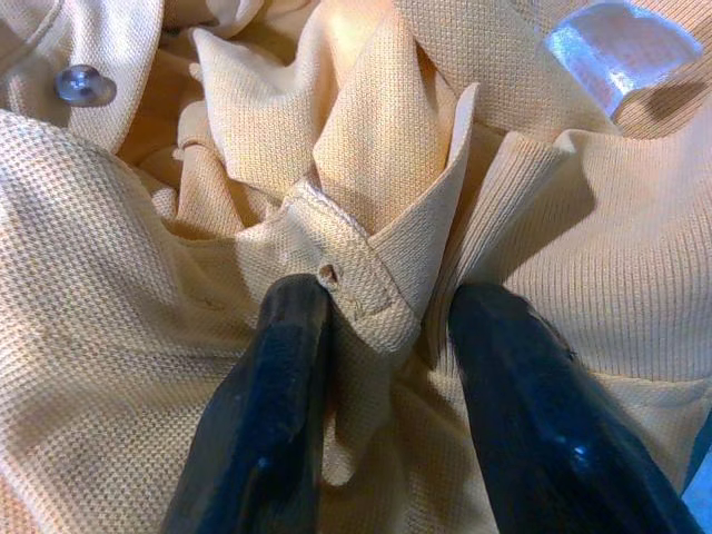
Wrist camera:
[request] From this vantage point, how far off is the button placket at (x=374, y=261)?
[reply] Approximately 3.2 inches
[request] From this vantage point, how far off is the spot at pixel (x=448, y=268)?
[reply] Approximately 3.5 inches
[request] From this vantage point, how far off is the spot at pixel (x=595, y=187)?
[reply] Approximately 4.0 inches
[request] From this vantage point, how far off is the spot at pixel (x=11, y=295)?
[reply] Approximately 2.9 inches
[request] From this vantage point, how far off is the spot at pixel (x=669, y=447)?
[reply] Approximately 3.3 inches
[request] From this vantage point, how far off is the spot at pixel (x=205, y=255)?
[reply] Approximately 4.2 inches
